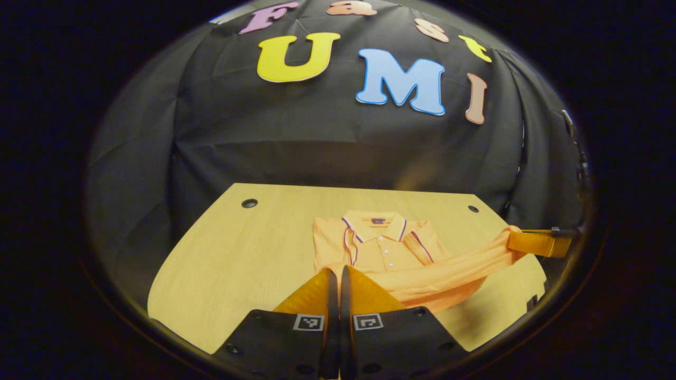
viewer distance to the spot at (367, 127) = 0.581 m
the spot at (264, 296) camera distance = 0.227 m
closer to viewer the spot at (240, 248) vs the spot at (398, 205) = the spot at (240, 248)
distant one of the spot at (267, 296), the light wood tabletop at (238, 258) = the light wood tabletop at (238, 258)
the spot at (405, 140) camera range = 0.595 m
